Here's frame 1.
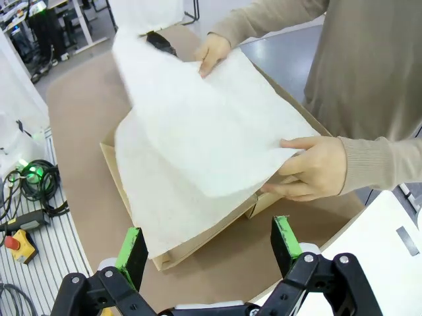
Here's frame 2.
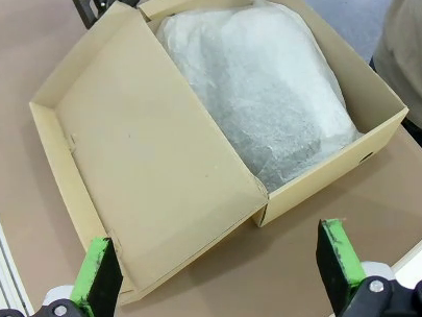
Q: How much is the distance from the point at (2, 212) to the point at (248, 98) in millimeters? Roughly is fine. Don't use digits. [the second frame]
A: four hundred seventeen millimetres
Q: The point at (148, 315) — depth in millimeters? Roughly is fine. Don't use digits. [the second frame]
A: four hundred forty-one millimetres
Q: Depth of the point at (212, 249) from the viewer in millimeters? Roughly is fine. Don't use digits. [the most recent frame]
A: four hundred seventy millimetres
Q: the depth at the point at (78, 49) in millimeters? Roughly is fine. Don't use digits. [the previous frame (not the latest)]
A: two thousand four hundred fourteen millimetres
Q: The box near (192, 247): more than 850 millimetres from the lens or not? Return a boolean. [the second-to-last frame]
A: false
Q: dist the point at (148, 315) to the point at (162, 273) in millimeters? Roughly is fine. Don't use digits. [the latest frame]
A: sixty-eight millimetres
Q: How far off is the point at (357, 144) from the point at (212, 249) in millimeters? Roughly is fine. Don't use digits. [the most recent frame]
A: two hundred nineteen millimetres
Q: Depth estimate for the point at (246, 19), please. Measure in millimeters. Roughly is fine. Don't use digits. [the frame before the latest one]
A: four hundred seventy millimetres
